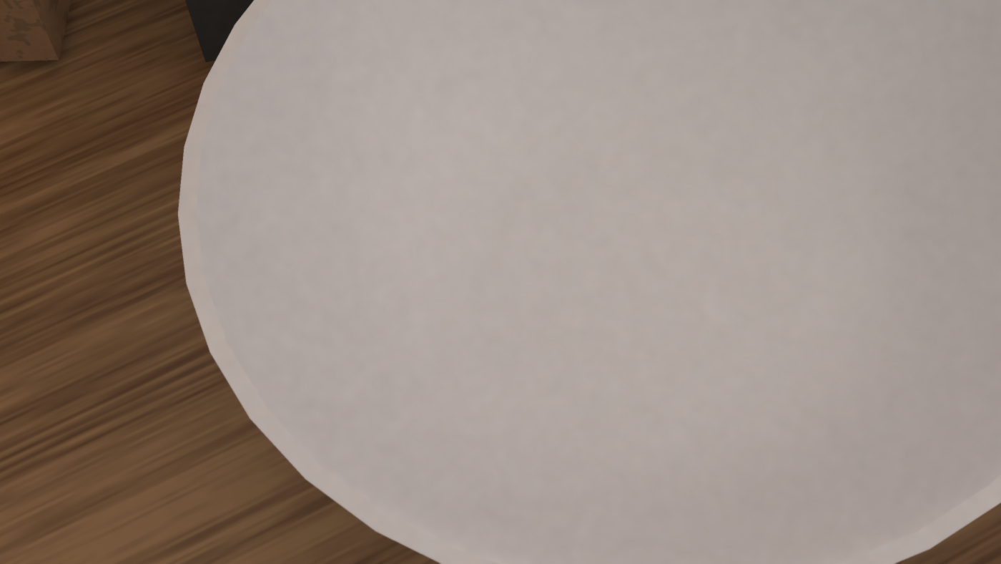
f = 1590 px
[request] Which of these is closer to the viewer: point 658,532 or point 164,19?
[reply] Point 658,532, by the look of it.
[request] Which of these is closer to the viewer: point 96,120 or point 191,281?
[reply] Point 191,281, by the look of it.
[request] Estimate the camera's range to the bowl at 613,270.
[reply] The camera is 11.9 in from the bowl at 613,270.
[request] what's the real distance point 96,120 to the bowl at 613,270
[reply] About 4.5 in.
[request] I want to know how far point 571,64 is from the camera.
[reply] 12.6 in or so.
